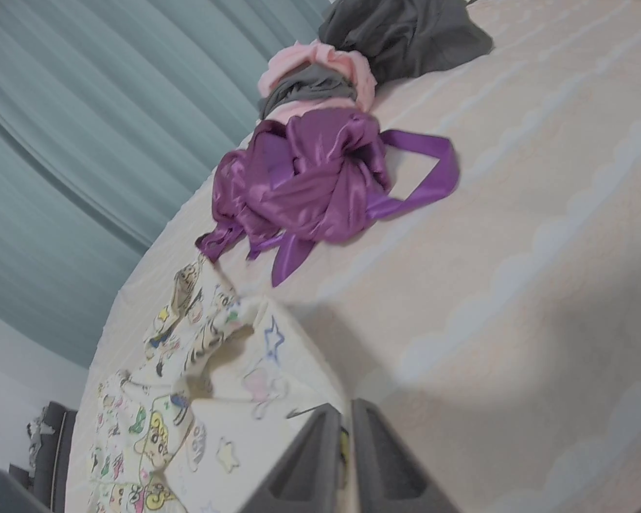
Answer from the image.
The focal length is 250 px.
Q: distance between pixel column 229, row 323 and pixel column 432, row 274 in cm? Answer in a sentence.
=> Going straight from pixel column 229, row 323 to pixel column 432, row 274 covers 13.0 cm.
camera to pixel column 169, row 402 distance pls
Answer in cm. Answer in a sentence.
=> The estimated depth of pixel column 169, row 402 from the camera is 17.3 cm.
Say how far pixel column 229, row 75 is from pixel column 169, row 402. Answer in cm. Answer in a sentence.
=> Between pixel column 229, row 75 and pixel column 169, row 402, the distance is 142.3 cm.
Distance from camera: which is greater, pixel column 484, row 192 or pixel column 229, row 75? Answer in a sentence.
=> Between pixel column 229, row 75 and pixel column 484, row 192, the one that lies farther from the camera is pixel column 229, row 75.
